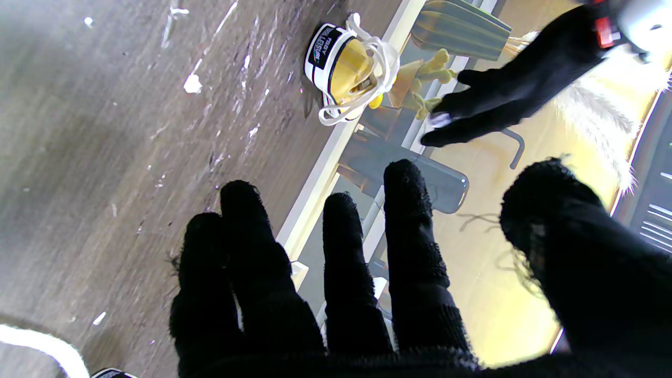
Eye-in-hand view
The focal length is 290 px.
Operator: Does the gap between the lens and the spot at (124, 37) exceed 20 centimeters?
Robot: Nope.
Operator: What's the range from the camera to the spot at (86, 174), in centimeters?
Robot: 12.9 centimeters.
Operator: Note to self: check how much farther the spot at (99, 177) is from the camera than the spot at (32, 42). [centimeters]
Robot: 4.9 centimeters.
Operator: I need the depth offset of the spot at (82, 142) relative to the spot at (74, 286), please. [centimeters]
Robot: -3.4 centimeters.
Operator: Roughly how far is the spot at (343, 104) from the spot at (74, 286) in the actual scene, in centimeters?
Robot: 29.3 centimeters.
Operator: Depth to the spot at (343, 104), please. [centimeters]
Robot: 34.8 centimeters.
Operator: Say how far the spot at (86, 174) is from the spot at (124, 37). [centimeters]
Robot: 6.3 centimeters.
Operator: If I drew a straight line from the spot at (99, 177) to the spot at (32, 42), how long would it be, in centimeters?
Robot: 6.6 centimeters.
